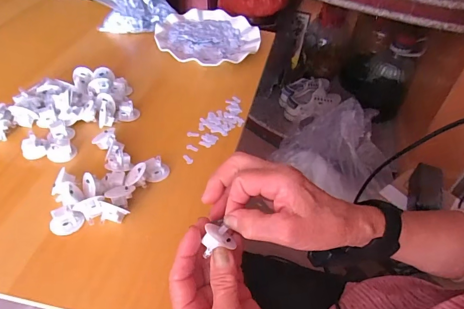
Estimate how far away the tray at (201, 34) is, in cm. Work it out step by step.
Opposite edges: (154, 36), (261, 39)
Physical size ≈ 19.2 cm
Size in pixels = √((261 - 154)² + (39 - 36)²) = 107 px
Focal length ≈ 340 px
Distance = focal length × physical size / size in pixels = 340 × 19.2 / 107 = 61.0 cm
